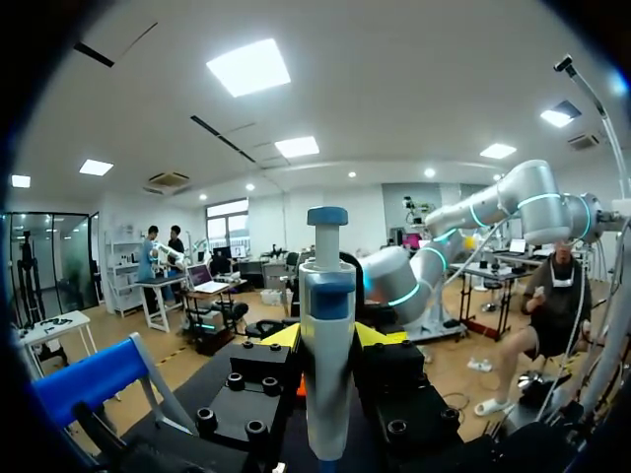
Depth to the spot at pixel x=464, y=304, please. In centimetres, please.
Roughly 273.0 centimetres.
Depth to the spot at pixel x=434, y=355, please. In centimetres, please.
Roughly 162.4 centimetres.
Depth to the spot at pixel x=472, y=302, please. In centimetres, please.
Roughly 276.7 centimetres.
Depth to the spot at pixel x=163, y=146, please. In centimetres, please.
Roughly 194.4 centimetres.
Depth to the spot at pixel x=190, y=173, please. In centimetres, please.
Roughly 318.6 centimetres.
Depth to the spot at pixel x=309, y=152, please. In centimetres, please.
Roughly 316.8 centimetres.
